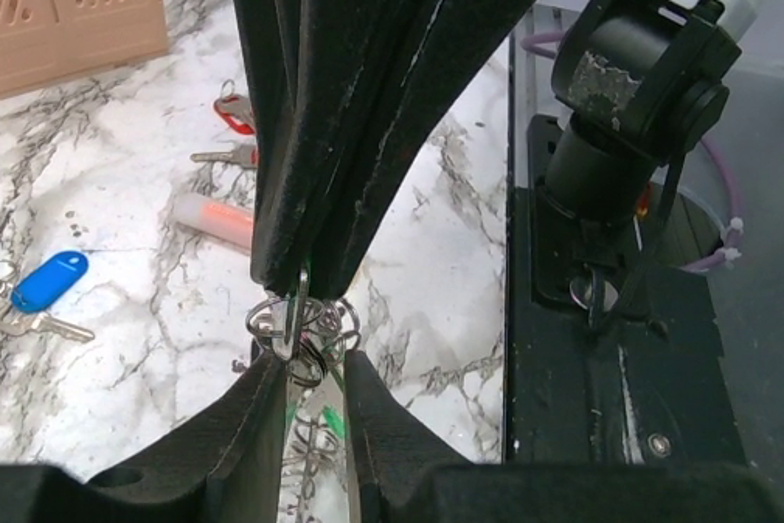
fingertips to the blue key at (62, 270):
24.6 cm
